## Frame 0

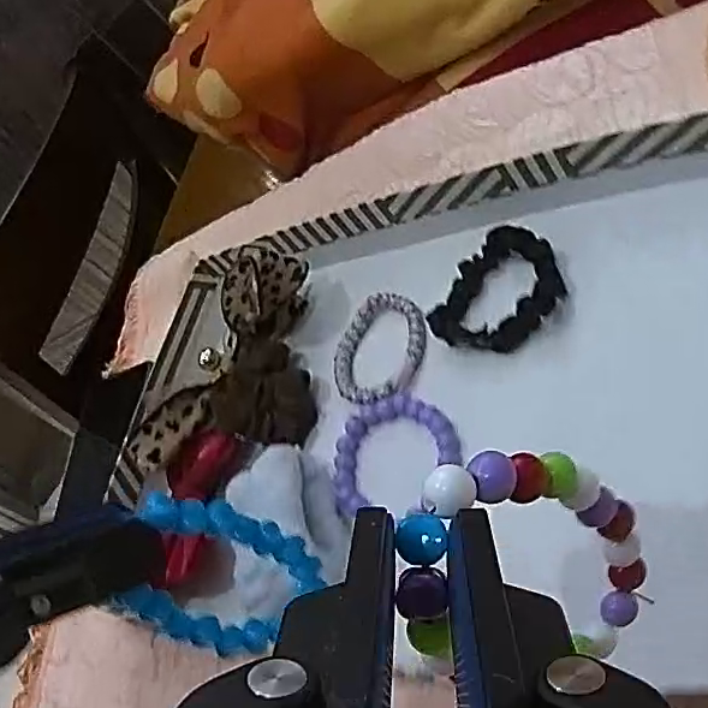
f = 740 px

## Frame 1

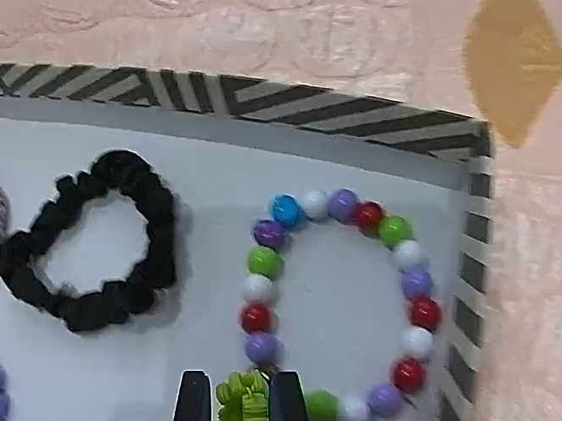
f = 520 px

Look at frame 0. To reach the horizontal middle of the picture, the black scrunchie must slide left.
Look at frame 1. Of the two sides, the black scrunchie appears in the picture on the left.
